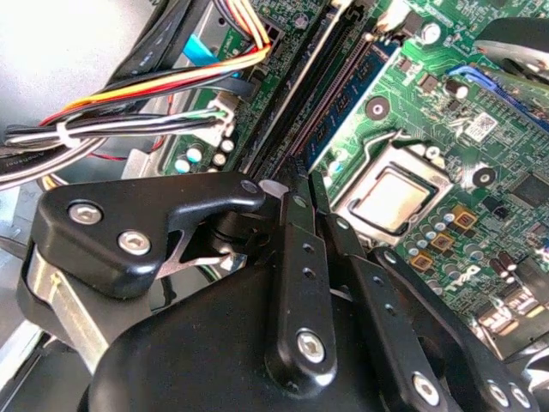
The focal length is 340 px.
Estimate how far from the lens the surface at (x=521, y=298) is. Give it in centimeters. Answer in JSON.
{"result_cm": 22.7}
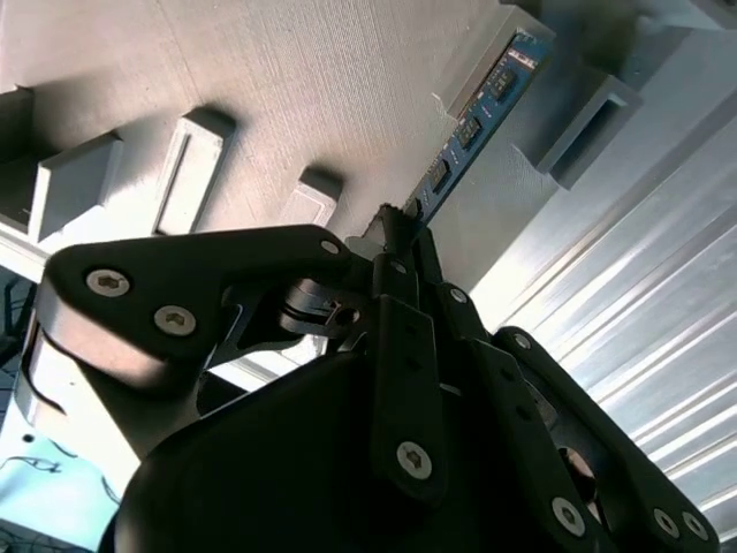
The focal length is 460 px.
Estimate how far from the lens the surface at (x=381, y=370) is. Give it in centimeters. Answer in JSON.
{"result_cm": 8.1}
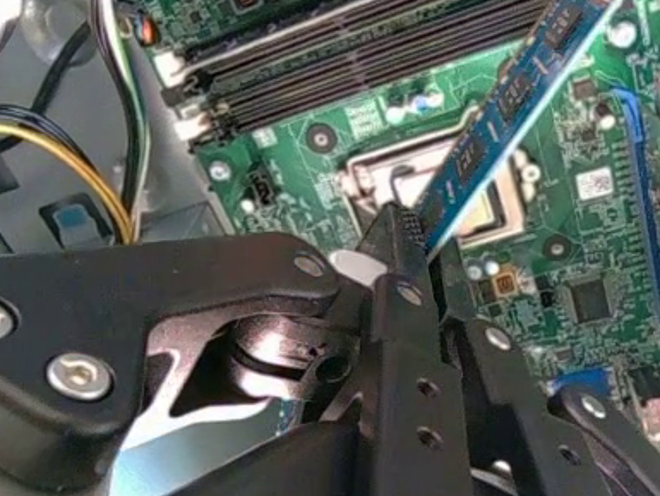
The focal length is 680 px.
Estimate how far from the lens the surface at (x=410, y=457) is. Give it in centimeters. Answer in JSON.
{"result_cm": 7.9}
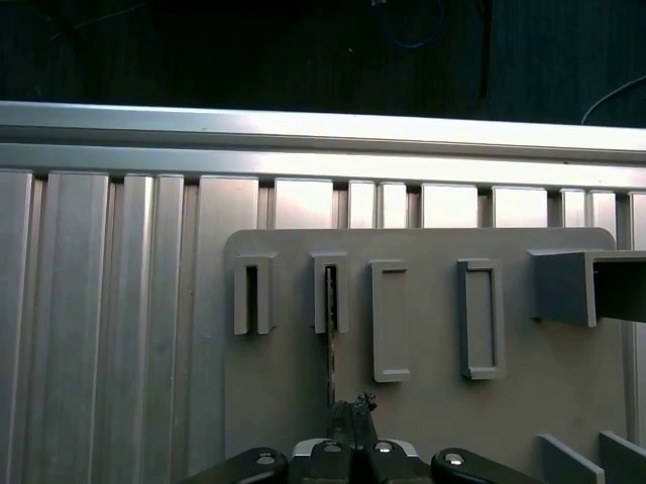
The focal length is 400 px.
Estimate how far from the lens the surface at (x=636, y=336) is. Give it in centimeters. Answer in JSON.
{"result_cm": 21.6}
